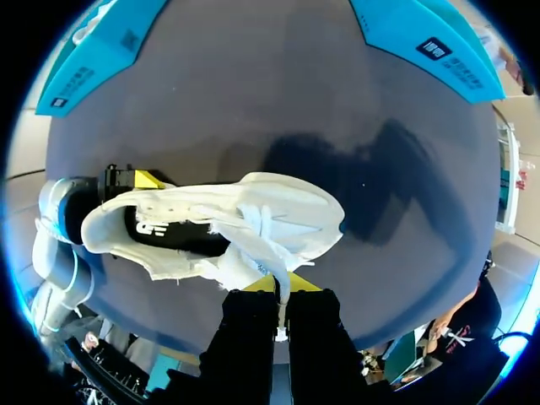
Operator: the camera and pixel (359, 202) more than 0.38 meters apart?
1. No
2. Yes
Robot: 1
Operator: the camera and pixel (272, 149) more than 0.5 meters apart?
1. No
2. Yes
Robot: 1
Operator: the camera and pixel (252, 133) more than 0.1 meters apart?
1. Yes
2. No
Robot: 1
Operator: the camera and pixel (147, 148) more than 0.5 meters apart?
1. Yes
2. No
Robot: 2
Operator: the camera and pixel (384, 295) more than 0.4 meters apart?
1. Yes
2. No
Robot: 2
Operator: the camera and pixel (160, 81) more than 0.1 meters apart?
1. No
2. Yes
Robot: 2
